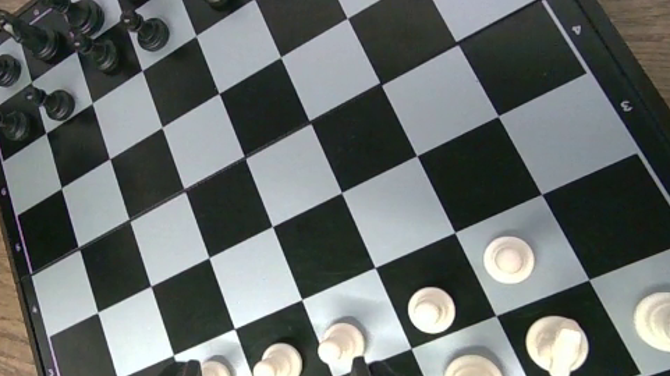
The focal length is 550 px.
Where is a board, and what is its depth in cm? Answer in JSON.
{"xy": [406, 99], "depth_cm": 20.8}
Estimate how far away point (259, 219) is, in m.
0.224
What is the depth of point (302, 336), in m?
0.211
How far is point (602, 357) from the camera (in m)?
0.173
